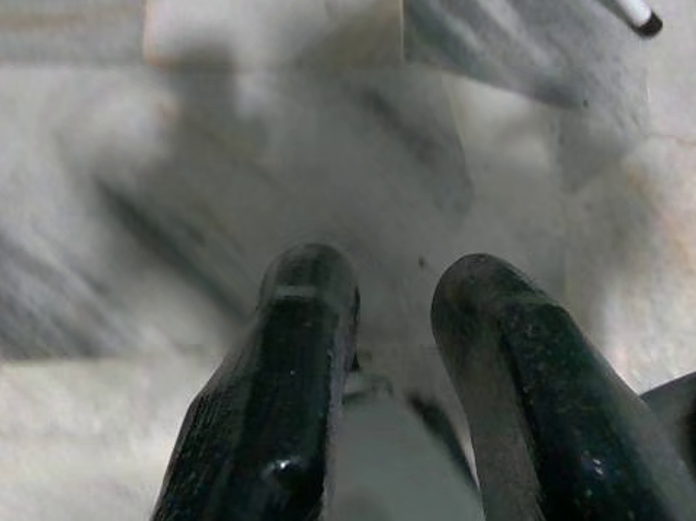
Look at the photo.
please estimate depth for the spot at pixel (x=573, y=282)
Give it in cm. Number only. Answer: 68.5
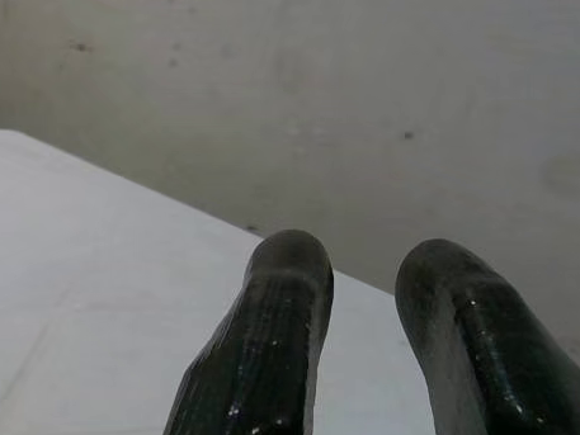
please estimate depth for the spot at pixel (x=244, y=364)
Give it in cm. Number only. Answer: 6.2
